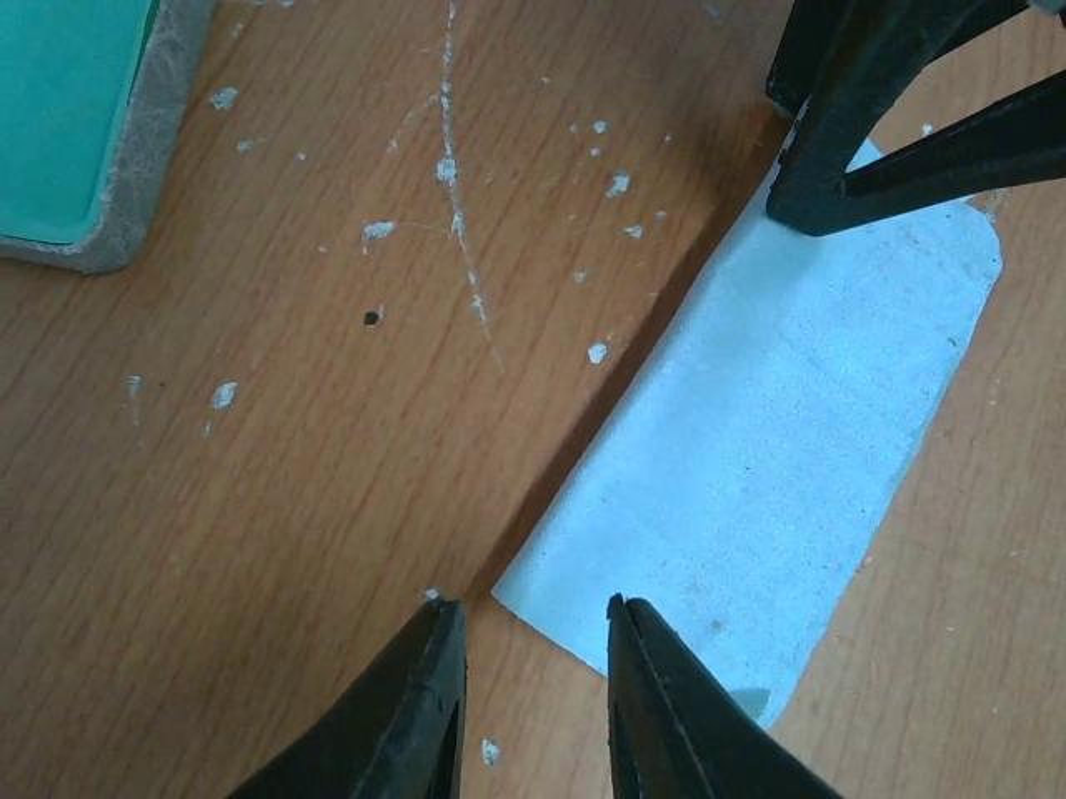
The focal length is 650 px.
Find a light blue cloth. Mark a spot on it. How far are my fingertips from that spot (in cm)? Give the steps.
Where the fingertips would meet: at (536, 640), depth ≈ 9.5 cm
Light blue cloth: at (727, 500), depth ≈ 14.4 cm
Forward = object depth − fingertip depth = 14.4 − 9.5 = 4.9 cm
Right of the fingertips ≈ 4.3 cm
Down from the fingertips ≈ -1.3 cm
Total distance = √(forward² + right² + down²) = √(4.9² + 4.3² + (-1.3)²) = 6.6 cm
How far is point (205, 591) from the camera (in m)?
0.129
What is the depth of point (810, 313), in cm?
15.3
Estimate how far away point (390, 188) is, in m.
0.147
